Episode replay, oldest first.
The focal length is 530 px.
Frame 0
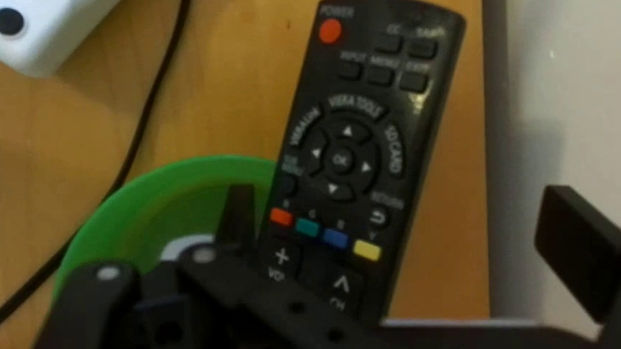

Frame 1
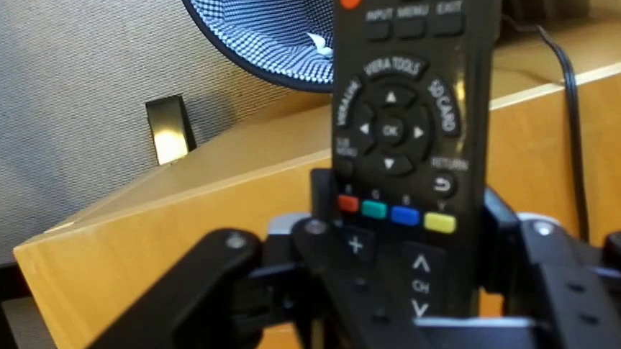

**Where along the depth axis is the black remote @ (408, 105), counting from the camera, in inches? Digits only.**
5.4

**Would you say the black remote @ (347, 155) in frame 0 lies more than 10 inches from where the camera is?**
No.

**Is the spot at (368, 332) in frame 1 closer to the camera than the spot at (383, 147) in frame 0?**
Yes.

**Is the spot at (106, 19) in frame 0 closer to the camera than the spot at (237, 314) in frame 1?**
No.

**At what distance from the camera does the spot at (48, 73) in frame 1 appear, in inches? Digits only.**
44.1

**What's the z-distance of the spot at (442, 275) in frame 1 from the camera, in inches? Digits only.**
5.5

